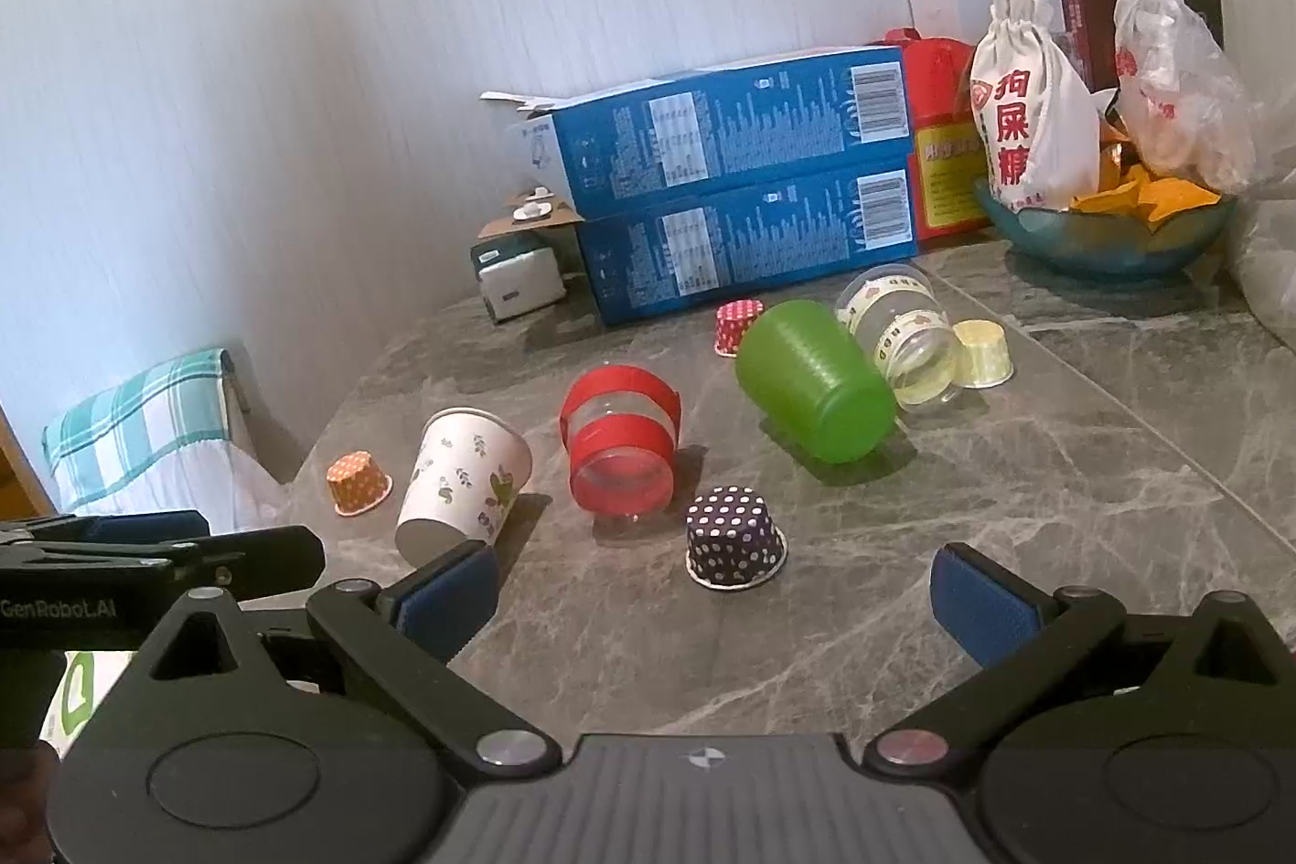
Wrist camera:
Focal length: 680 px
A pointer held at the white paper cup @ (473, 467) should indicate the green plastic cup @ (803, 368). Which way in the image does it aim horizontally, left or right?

Right.

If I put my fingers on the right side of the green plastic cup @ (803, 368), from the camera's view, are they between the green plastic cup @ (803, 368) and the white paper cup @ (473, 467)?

No.

